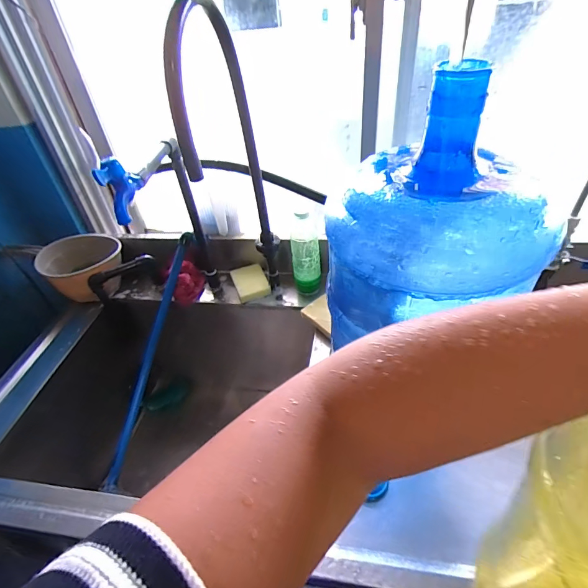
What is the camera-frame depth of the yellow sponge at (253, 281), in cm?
86.0
